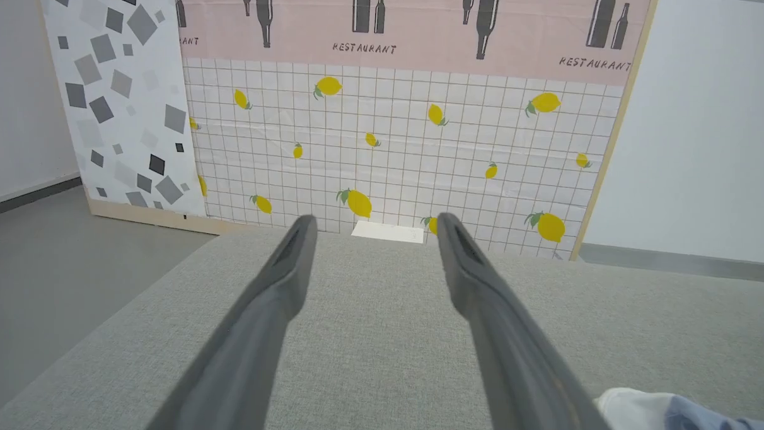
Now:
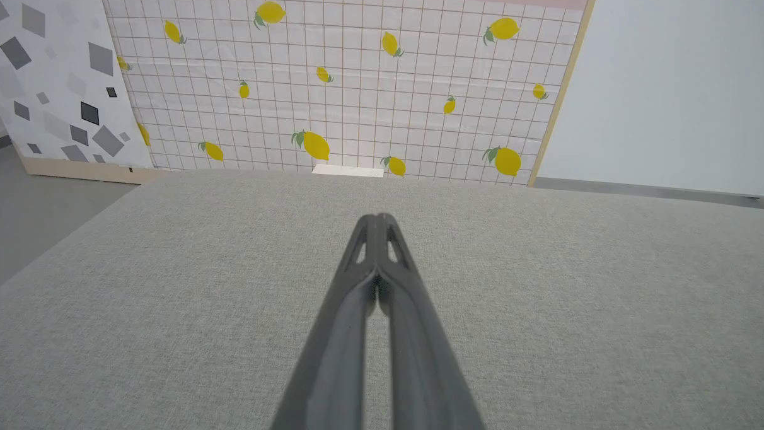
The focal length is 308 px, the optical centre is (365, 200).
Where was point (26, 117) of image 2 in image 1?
[100, 164]
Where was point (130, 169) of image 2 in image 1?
[184, 216]
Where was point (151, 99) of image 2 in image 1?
[214, 155]
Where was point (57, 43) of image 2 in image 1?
[138, 103]
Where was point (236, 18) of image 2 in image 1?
[297, 90]
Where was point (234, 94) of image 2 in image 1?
[289, 154]
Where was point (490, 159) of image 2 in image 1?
[533, 224]
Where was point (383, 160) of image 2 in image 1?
[423, 220]
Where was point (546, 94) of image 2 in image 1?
[589, 163]
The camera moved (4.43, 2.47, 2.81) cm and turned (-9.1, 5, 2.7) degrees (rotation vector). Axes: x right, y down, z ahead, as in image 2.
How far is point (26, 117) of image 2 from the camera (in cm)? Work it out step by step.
Match in image 1: (100, 164)
Lens distortion: too large to triangulate
Depth: about 100.5 cm
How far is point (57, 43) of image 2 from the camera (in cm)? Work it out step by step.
Match in image 1: (138, 103)
Lens distortion: too large to triangulate
Depth: about 86.0 cm
